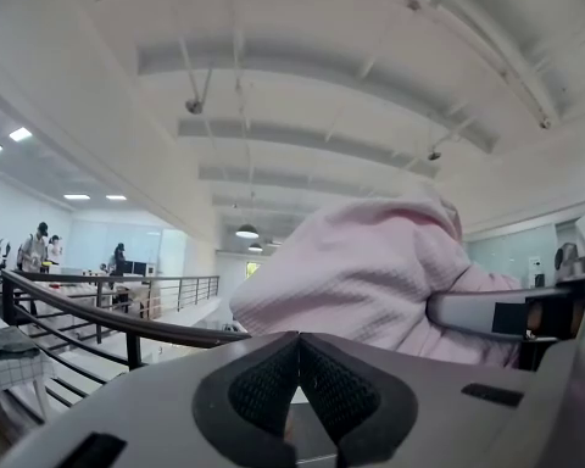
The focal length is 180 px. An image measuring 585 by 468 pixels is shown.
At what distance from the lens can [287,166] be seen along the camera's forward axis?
4.18 meters

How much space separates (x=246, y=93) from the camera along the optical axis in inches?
90.12

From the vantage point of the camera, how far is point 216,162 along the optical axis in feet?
13.04

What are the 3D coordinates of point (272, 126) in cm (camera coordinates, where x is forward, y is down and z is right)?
(300.8, -191.1, -36.0)

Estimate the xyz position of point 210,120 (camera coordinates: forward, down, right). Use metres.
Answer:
(2.774, -1.976, -1.418)

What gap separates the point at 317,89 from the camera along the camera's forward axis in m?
2.19

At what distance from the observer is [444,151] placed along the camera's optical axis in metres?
2.85

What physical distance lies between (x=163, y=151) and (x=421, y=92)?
407.0cm

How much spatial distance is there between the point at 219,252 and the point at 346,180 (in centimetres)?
475.3

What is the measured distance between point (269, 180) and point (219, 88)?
8.276 feet

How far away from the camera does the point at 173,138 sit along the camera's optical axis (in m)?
2.82

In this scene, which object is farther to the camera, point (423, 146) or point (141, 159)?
point (423, 146)

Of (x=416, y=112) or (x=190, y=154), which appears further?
(x=190, y=154)

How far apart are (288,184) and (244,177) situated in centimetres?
110.4

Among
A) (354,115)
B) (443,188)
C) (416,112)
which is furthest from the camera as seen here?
(443,188)

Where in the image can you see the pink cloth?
[363,288]

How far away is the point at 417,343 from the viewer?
116 mm

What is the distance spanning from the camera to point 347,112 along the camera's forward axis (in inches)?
100.27
